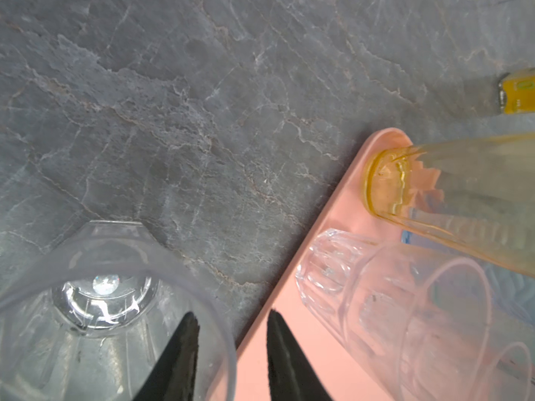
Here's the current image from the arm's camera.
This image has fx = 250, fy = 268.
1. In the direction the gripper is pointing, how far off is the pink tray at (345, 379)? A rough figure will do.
0.07 m
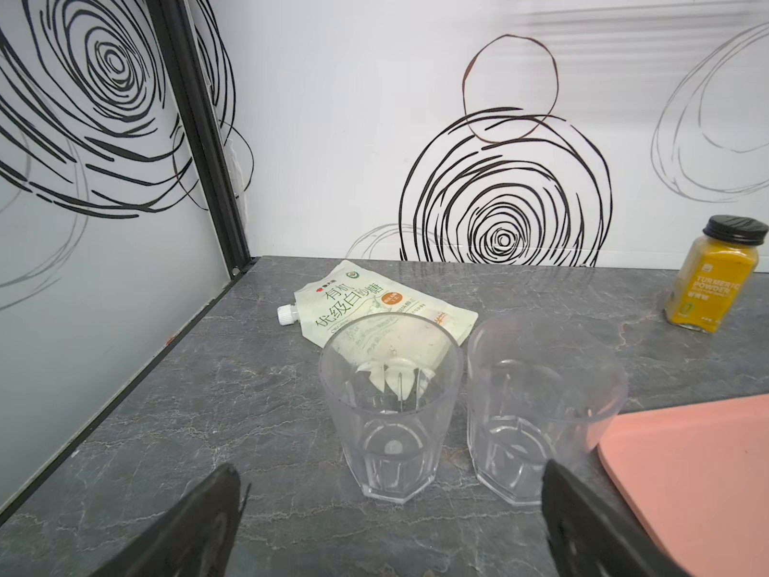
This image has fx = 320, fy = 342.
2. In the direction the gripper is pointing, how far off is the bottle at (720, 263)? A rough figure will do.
0.22 m
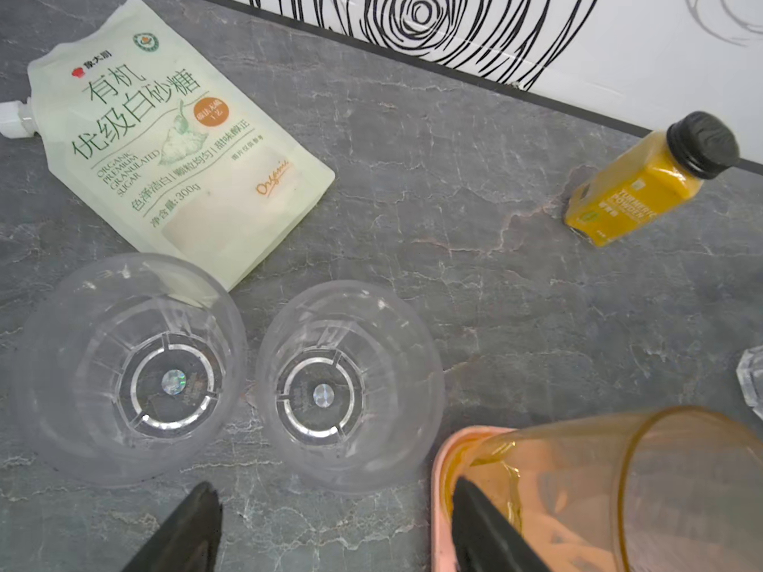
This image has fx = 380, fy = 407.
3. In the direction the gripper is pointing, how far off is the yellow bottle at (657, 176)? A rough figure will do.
0.21 m
